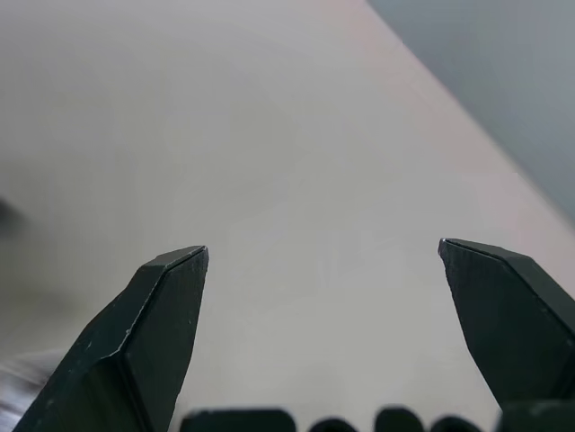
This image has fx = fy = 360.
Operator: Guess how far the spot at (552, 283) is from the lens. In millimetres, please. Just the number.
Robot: 70
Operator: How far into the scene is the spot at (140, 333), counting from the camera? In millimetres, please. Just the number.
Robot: 62
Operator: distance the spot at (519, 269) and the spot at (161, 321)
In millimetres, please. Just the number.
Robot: 74
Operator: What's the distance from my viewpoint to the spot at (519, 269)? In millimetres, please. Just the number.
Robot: 73
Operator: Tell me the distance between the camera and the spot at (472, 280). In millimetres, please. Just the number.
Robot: 88
